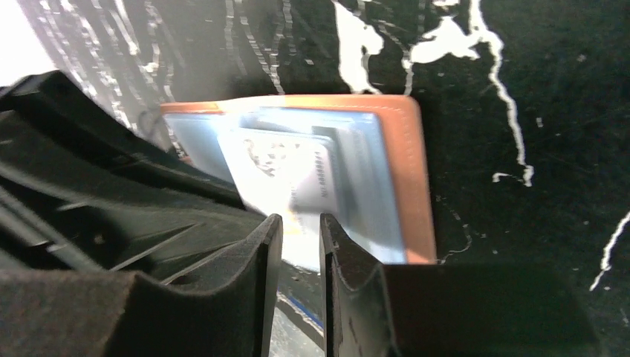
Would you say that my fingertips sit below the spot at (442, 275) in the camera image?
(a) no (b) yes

a

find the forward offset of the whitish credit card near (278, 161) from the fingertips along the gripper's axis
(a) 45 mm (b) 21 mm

b

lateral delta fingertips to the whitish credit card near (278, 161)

9 mm to the left

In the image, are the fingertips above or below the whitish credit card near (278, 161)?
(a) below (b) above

a

